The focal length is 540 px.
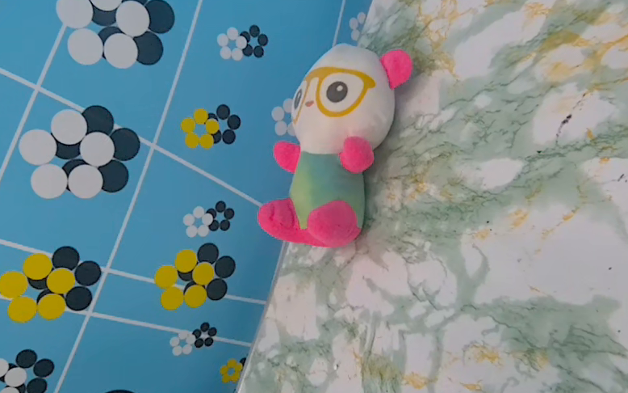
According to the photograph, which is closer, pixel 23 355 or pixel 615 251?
pixel 615 251

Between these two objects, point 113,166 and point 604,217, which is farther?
point 113,166

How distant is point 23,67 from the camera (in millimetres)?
557

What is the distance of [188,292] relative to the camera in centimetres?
68.2

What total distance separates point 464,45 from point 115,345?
0.50 m

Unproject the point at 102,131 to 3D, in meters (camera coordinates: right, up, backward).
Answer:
(-0.233, 0.069, -0.603)

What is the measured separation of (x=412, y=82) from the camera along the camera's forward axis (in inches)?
20.77

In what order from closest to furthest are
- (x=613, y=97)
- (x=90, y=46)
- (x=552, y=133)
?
(x=613, y=97) → (x=552, y=133) → (x=90, y=46)

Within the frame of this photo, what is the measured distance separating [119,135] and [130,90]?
0.05 meters

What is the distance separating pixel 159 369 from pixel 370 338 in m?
0.33

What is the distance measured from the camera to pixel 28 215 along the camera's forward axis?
58.4 centimetres

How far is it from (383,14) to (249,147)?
22.2 cm

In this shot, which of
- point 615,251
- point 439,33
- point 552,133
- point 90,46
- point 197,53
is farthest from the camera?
point 197,53

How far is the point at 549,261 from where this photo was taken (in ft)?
1.15

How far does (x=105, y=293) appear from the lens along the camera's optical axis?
2.085 ft

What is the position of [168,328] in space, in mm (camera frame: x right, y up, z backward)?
(-179, -154, -678)

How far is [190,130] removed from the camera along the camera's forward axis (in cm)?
64.7

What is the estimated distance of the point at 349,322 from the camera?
506 mm

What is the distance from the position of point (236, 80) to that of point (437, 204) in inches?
12.67

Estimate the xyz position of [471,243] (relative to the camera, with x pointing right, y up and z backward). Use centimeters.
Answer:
(12.1, -3.3, -41.0)

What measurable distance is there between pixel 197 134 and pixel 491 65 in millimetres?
355

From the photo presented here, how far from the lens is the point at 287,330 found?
592 mm

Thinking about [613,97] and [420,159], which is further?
[420,159]
